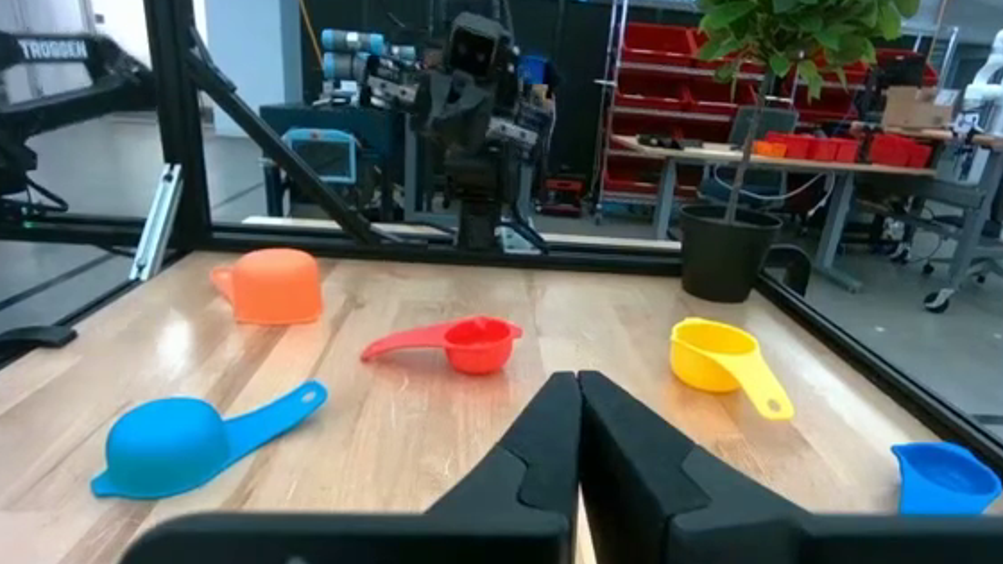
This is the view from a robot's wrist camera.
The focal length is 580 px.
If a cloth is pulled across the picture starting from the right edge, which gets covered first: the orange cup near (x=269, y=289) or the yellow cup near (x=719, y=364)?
the yellow cup
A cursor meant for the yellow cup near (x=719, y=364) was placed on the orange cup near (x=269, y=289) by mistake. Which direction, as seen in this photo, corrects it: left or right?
right
